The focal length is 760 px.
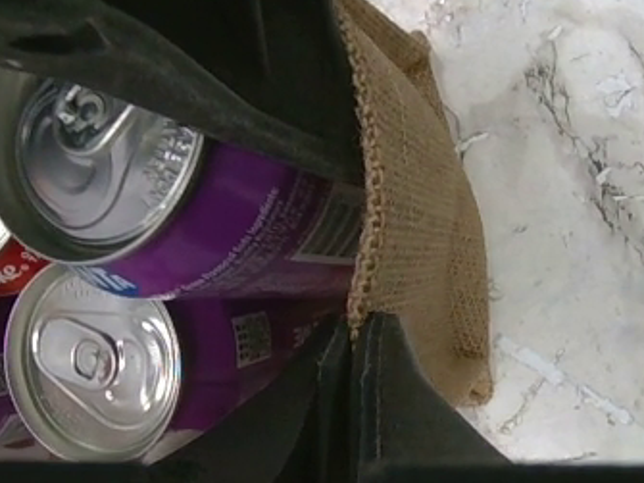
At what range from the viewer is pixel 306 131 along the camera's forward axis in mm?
127

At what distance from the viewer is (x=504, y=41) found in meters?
0.27

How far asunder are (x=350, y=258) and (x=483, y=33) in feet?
0.46

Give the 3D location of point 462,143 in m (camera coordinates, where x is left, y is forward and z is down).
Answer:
(-0.053, 0.279, -0.037)

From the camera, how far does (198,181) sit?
12.8 cm

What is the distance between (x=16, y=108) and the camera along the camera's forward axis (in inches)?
5.78

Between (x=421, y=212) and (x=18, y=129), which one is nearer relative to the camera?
(x=18, y=129)

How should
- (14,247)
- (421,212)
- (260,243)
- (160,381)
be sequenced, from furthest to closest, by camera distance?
(14,247) → (160,381) → (421,212) → (260,243)

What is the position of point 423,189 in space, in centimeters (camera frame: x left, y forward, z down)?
(-2.3, 17.0, -1.2)

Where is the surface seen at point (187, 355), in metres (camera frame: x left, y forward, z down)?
(0.033, 0.191, 0.028)

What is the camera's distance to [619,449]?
25.5 cm

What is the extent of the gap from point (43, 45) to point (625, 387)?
0.767 ft

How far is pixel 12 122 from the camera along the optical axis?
14.7cm

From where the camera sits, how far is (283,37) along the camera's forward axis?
0.12m

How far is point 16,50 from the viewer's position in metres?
0.08

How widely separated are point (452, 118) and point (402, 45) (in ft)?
0.11

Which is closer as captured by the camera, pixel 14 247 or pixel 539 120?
pixel 14 247

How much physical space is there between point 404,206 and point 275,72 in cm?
4.8

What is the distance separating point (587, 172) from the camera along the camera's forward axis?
0.859 feet

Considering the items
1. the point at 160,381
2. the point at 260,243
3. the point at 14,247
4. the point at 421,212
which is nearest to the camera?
the point at 260,243

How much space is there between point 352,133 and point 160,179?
1.43 inches

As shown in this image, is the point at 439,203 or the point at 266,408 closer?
the point at 266,408

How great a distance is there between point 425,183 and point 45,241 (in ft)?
0.27
